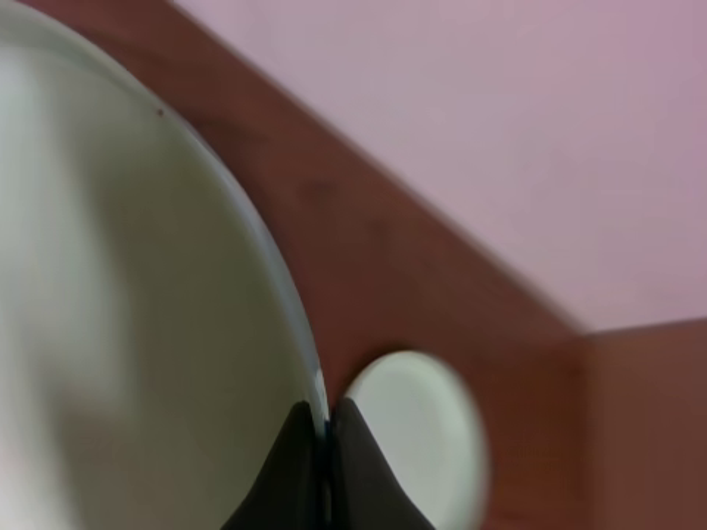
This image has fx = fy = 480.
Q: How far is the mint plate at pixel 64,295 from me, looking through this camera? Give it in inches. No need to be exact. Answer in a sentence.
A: The estimated depth of the mint plate at pixel 64,295 from the camera is 4in.
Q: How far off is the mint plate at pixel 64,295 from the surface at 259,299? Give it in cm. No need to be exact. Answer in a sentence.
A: The direct distance between the surface at 259,299 and the mint plate at pixel 64,295 works out to 5cm.
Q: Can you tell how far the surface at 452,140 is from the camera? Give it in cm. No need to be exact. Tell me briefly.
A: The camera is separated from the surface at 452,140 by 49cm.
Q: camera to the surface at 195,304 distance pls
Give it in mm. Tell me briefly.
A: The depth of the surface at 195,304 is 110mm.
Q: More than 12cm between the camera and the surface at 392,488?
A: no
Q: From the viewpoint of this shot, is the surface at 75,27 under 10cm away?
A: no
